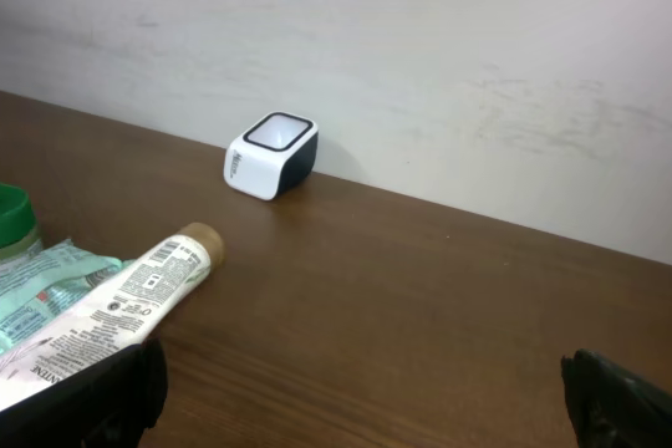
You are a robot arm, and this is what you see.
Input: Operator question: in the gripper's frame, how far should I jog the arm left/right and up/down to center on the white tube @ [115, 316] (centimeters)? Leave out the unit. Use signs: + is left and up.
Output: [17.0, -10.6]
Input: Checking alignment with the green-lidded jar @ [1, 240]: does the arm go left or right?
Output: left
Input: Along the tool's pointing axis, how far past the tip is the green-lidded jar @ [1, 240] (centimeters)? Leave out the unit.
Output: 17.5
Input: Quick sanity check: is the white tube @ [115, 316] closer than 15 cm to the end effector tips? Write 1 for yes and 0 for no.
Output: 0
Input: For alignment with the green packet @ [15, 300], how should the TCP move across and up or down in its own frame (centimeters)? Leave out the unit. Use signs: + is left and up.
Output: [23.0, -8.9]
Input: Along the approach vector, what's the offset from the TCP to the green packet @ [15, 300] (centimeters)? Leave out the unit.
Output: 15.0
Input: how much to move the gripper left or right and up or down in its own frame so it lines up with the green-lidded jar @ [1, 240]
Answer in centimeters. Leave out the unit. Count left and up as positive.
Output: [24.8, -5.6]
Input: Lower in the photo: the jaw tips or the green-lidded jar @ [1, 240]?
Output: the jaw tips
